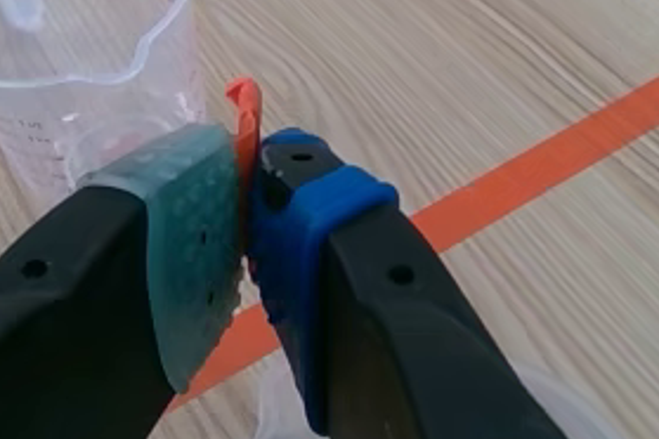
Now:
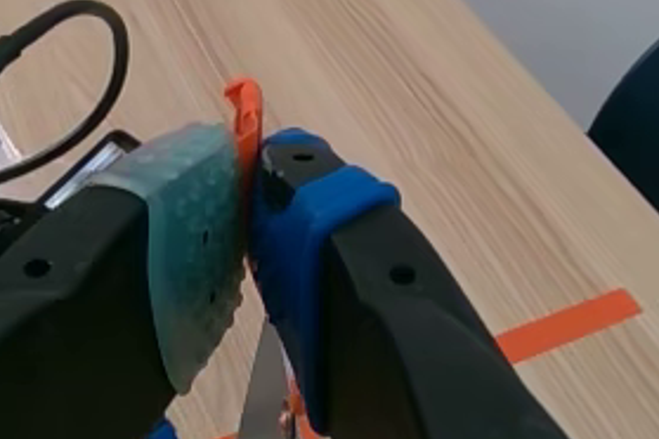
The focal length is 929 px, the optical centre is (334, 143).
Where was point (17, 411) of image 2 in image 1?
on the gripper
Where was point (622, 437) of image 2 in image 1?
out of view
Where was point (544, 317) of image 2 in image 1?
out of view
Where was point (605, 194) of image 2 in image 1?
out of view
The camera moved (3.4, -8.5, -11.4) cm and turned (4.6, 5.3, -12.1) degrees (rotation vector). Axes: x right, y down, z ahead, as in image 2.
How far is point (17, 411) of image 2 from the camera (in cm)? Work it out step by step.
In image 1: it moves with the camera, so can't triangulate
Estimated depth ≈ 7.8 cm
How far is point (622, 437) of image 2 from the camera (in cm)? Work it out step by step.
In image 1: out of view, so can't triangulate
Estimated depth ≈ 47.7 cm
